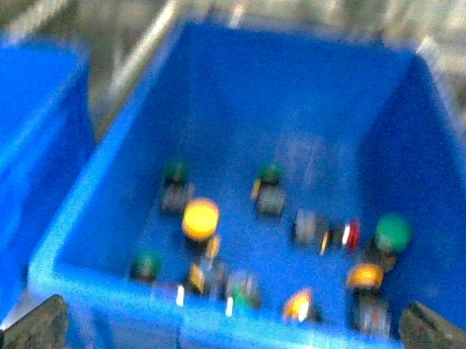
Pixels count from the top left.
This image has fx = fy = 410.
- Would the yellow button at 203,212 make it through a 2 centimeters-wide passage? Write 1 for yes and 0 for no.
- 0
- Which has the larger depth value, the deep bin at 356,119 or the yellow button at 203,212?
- The deep bin.
